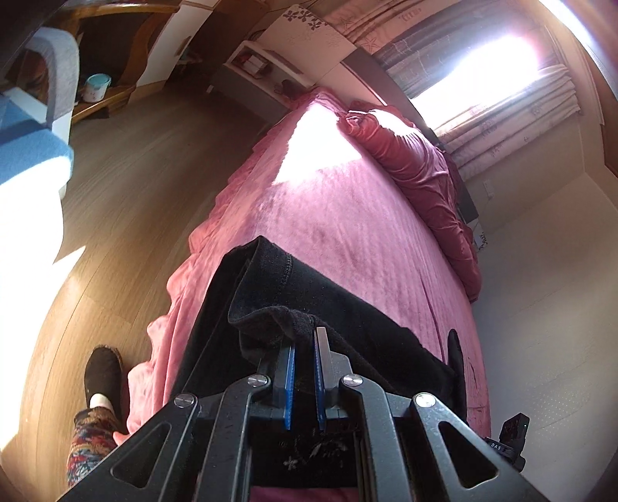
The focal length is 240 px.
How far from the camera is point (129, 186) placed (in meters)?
0.597

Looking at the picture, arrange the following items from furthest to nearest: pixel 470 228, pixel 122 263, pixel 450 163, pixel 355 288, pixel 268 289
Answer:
1. pixel 470 228
2. pixel 450 163
3. pixel 122 263
4. pixel 355 288
5. pixel 268 289

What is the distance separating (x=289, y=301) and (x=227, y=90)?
1.491 metres

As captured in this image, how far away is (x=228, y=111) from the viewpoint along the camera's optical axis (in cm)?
116.8

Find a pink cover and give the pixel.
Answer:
(347, 216)

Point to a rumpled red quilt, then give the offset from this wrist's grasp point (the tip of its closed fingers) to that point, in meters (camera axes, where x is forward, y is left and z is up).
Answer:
[417,170], offset (0.841, -0.545, 0.508)

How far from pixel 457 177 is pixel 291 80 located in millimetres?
1487

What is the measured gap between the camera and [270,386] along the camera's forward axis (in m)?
0.077

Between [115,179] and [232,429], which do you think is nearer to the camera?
[232,429]

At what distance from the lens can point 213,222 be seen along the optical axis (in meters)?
0.485

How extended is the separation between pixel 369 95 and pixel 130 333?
70.06 inches

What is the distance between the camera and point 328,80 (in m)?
1.207

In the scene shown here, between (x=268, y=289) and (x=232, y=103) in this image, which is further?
(x=232, y=103)

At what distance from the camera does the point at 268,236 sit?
298 mm

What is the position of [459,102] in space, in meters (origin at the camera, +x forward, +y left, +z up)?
(1.178, -1.190, 1.270)

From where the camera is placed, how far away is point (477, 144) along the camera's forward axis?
4.463 feet

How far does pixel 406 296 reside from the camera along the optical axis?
0.482 m

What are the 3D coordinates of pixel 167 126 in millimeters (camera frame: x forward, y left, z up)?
(802, 618, 647)

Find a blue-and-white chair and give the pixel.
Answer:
[34, 128]

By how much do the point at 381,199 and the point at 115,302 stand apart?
0.808 meters
